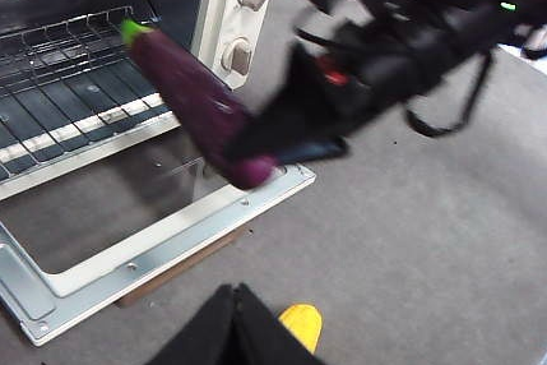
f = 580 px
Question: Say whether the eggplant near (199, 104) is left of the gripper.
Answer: Yes.

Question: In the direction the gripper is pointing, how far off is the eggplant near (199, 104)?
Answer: 29 cm.

